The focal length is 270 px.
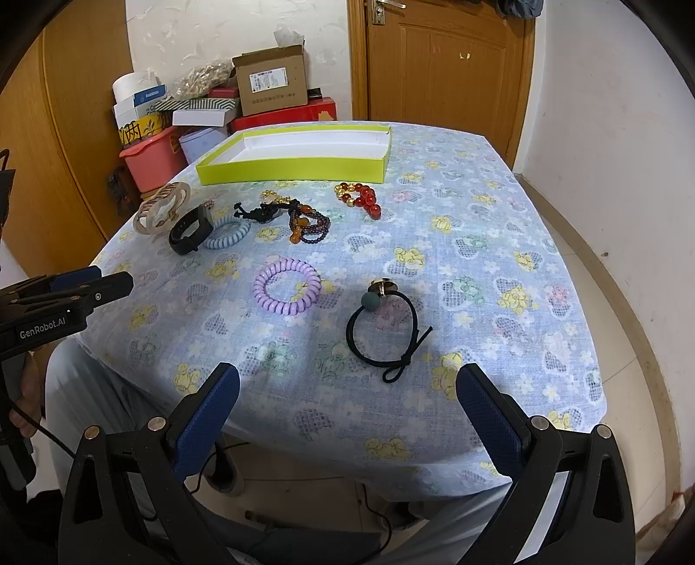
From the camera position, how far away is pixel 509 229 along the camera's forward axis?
240 millimetres

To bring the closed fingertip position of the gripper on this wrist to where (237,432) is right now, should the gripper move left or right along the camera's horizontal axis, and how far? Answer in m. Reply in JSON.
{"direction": "left", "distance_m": 0.067}

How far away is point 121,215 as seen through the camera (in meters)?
0.70

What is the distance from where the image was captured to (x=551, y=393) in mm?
132

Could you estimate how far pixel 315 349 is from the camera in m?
0.17

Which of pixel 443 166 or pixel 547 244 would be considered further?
pixel 443 166

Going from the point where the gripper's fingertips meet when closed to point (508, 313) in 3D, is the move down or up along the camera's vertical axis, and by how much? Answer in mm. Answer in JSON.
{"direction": "up", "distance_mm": 20}

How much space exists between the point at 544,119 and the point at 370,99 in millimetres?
927

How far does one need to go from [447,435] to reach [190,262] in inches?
10.15

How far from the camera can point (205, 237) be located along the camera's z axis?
0.772 ft

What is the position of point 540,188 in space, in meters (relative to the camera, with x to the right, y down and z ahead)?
(1.053, -0.558, 1.088)

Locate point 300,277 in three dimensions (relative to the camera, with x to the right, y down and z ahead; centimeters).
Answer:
(-3.6, -1.2, 21.1)

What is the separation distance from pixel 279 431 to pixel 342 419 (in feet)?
0.12

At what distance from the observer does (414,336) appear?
16.7 cm

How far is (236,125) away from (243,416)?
99.8 centimetres

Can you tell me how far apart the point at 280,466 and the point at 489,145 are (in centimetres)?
84.9

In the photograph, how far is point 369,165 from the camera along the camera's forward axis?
28.7 cm

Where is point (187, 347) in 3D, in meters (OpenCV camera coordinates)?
(-0.116, 0.040, 0.168)

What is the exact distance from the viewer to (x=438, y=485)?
117 millimetres

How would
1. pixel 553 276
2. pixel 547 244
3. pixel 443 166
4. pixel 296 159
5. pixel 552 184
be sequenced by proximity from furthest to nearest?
pixel 552 184, pixel 443 166, pixel 296 159, pixel 547 244, pixel 553 276

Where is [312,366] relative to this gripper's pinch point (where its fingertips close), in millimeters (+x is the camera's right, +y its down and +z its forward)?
(-22, 10, 31)

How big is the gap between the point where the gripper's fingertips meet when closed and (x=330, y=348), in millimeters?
40

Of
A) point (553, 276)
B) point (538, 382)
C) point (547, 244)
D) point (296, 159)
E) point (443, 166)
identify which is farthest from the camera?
point (443, 166)

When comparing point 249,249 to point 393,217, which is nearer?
point 249,249

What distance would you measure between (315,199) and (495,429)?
0.27 metres

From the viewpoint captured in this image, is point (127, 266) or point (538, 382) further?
point (127, 266)

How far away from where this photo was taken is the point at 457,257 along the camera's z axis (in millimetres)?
218
